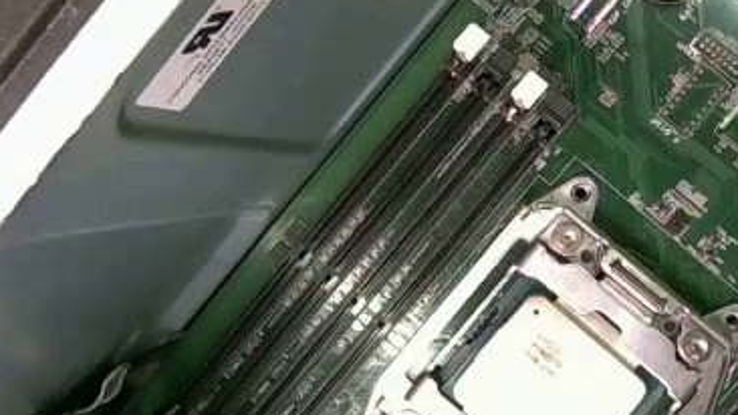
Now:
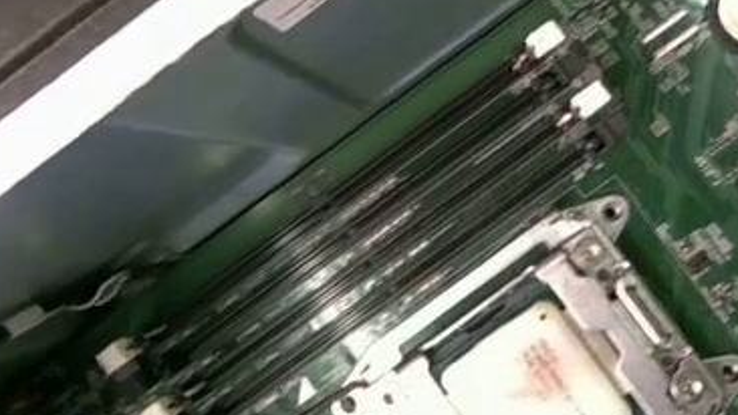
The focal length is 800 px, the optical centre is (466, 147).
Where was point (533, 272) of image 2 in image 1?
[517, 270]
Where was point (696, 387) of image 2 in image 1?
[703, 345]
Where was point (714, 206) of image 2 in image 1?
[680, 163]
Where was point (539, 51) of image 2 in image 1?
[469, 55]
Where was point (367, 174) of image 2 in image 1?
[335, 213]
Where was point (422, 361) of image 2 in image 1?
[430, 382]
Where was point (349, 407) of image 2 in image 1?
out of view
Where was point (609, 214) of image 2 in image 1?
[580, 195]
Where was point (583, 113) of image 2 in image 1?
[526, 105]
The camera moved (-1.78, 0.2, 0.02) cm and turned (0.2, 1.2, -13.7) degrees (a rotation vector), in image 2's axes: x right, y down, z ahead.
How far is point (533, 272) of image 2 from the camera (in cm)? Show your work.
Match in image 1: (517, 270)
Lens distortion: small
Without the rotation = (517, 270) rotated by (-0.2, -1.2, 13.7) degrees = (469, 279)
Shift in x = 469 - 533 = -64 px
Pixels from centre = 469 - 466 = 3 px
Depth = (focal length * move right - pixels from centre * move ahead) / shift = (800 * (-1.78) - 3 * 0.02) / (-64) = (-1424 - 0.06) / (-64) = -1424.06 / (-64) = 22.3 cm
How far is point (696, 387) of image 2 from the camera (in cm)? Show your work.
Match in image 1: (703, 345)
Lens distortion: small
Without the rotation = (703, 345) rotated by (-0.2, -1.2, 13.7) degrees = (632, 395)
Shift in x = 632 - 696 = -64 px
Pixels from centre = 632 - 466 = 166 px
Depth = (focal length * move right - pixels from centre * move ahead) / shift = (800 * (-1.78) - 166 * 0.02) / (-64) = (-1424 - 3.32) / (-64) = -1427.32 / (-64) = 22.3 cm
